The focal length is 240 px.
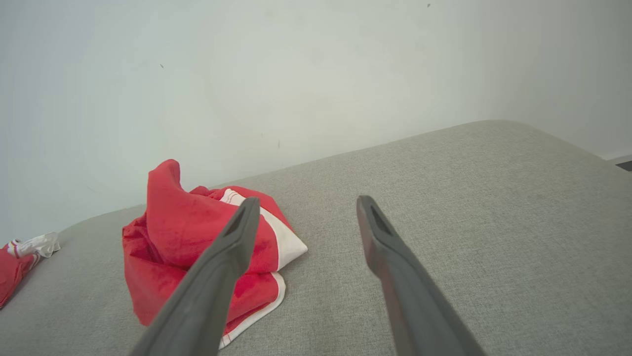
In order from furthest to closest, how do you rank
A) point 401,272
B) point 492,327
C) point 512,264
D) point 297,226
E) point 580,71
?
point 580,71, point 297,226, point 512,264, point 492,327, point 401,272

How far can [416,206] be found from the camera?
0.28 m

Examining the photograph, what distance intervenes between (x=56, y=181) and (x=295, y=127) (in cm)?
73.3

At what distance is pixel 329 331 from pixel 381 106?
1.634 feet

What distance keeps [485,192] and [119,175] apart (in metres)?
0.84

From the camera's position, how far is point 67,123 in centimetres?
58.9

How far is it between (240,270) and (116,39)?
2.225ft

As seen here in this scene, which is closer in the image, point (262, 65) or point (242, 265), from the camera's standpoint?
point (242, 265)

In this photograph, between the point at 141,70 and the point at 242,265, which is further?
the point at 141,70

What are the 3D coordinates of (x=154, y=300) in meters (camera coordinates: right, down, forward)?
(-0.137, 0.088, 0.201)

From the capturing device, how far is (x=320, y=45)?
1.622 feet

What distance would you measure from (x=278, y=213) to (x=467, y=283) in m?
0.20

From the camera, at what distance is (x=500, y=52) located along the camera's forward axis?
48.7cm

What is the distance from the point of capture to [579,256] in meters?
0.19

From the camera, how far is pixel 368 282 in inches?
8.61

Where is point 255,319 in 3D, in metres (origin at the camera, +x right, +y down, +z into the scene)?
(-0.056, 0.111, 0.218)

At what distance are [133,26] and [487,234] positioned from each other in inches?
28.25

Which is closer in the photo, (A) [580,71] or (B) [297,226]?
(B) [297,226]

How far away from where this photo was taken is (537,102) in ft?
1.76

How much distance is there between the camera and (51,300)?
12.45 inches

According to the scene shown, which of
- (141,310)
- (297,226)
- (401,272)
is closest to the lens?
(401,272)

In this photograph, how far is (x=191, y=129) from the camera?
0.59 m

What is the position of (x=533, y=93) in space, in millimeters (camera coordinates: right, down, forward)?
(491, -234, 526)
